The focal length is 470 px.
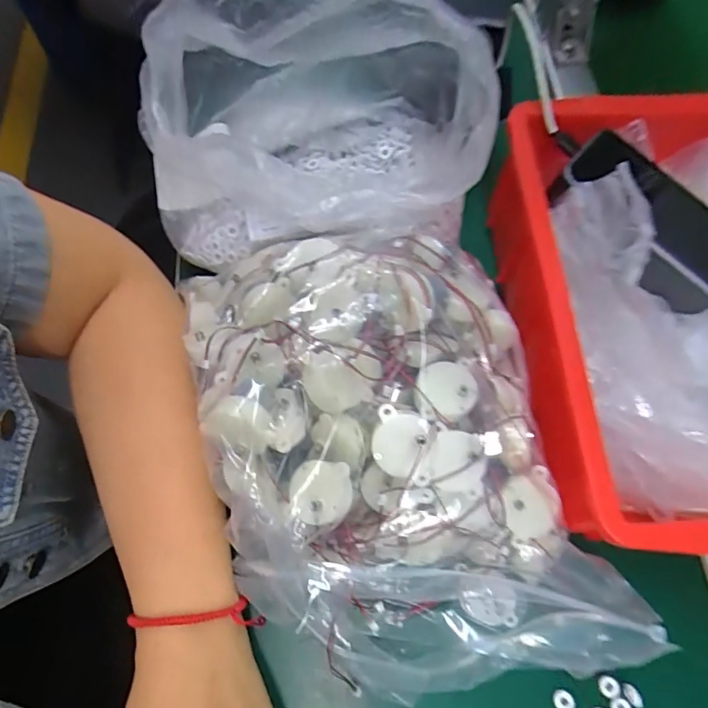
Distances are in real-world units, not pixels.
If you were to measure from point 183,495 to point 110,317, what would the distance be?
0.109 m

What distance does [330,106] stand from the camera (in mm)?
351

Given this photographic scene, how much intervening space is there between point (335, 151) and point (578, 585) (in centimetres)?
33.0

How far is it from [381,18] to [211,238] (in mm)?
164

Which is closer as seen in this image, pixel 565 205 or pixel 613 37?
pixel 565 205

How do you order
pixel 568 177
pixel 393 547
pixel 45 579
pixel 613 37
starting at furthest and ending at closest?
pixel 613 37
pixel 568 177
pixel 45 579
pixel 393 547

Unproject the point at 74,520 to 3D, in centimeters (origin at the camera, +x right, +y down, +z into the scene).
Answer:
(-19.3, 11.5, 30.2)

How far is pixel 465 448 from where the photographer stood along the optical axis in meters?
0.241

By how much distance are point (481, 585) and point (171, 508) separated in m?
0.180

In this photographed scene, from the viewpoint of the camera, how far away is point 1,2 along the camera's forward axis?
3.959 feet

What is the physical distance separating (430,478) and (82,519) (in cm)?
25.2

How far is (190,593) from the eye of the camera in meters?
0.226

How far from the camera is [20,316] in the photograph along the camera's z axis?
24.4 cm

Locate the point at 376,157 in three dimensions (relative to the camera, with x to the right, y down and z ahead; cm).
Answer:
(1.6, -14.6, 37.0)

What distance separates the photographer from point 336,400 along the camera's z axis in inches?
9.30

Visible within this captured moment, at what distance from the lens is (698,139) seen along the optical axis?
35.1 centimetres

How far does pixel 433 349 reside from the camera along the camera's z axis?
0.257 metres

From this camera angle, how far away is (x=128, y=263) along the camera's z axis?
0.288 meters

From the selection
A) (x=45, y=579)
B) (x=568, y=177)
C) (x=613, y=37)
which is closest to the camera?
(x=45, y=579)

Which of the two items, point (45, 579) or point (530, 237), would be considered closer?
point (45, 579)

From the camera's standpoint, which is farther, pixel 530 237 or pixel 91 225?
pixel 530 237

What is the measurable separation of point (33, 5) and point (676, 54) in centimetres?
135.4

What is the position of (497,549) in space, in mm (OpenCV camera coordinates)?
(78, 107, 250)
